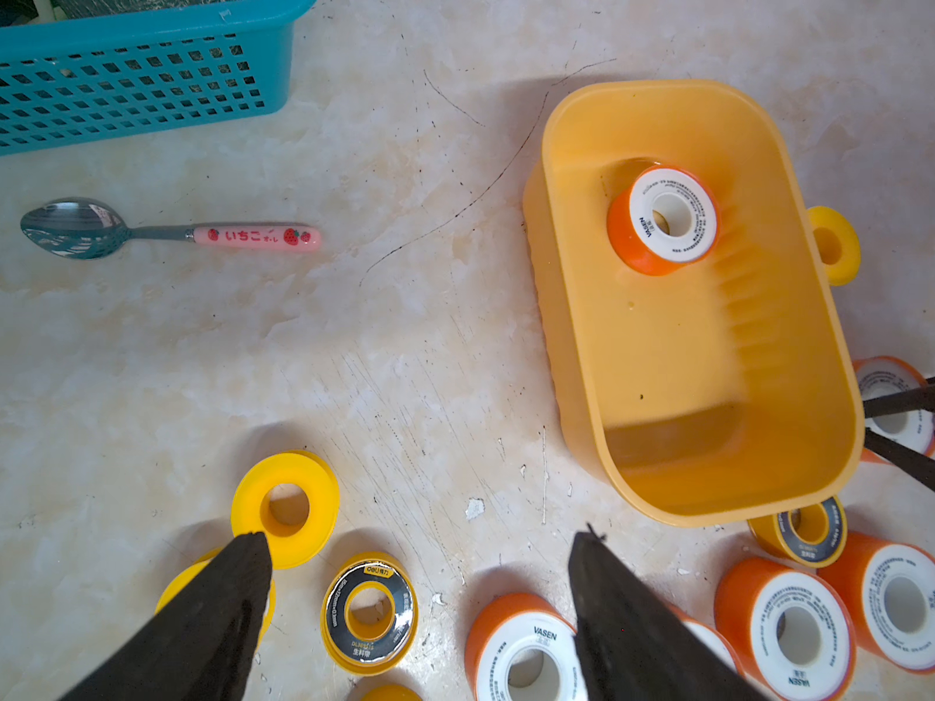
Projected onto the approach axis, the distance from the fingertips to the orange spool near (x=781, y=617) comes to 3 inches.
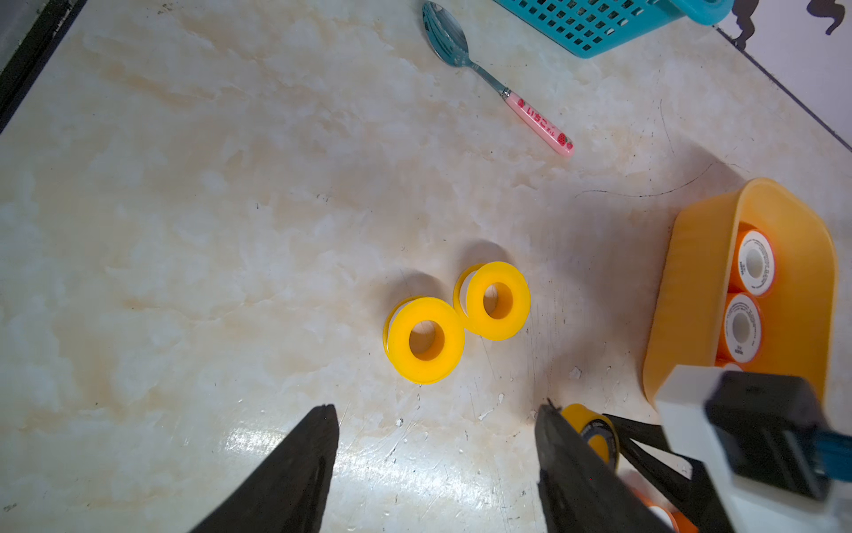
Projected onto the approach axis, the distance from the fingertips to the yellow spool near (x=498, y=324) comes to 5 inches.
